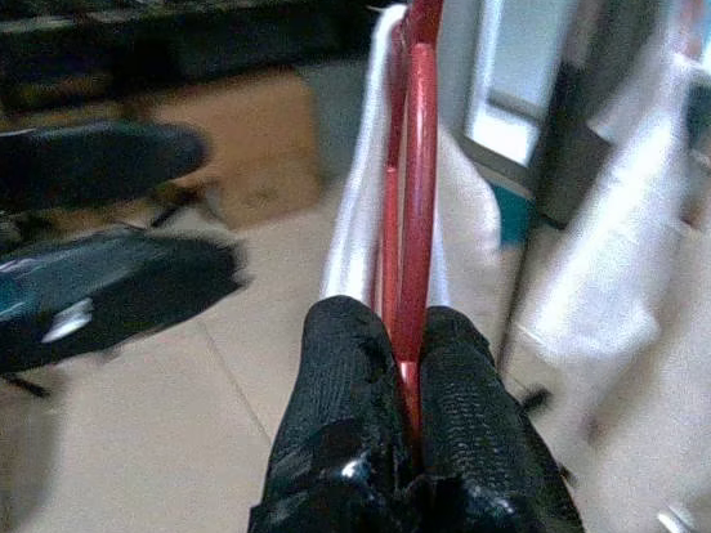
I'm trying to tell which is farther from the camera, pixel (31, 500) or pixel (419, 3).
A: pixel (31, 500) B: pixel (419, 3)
A

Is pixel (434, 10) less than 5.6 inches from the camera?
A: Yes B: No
A

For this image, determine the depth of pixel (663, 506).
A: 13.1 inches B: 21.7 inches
B

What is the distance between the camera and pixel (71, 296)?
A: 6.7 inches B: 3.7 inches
B

